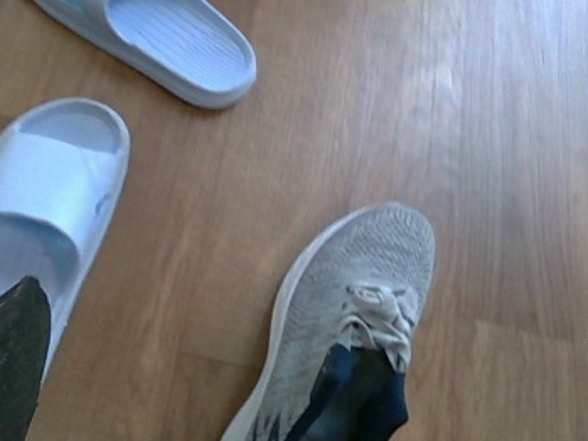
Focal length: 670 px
1. Work out how far the spot at (81,233) is from the camera's viewpoint.
roughly 44.5 cm
2. Along the viewing direction, how far away is the spot at (165,152)?
roughly 53.4 cm
3. What is the direct line distance between the spot at (81,233) and the spot at (329,21)?
roughly 31.3 cm
4. Find the depth of the spot at (2,278).
roughly 44.9 cm
5. Can you tell how far the spot at (346,147) is from the camera?
roughly 57.7 cm
6. the spot at (329,21) further from lens than the spot at (219,273)
(yes/no)
yes
7. Length of the straight line joining the spot at (165,152) and the spot at (2,278)?
roughly 15.8 cm
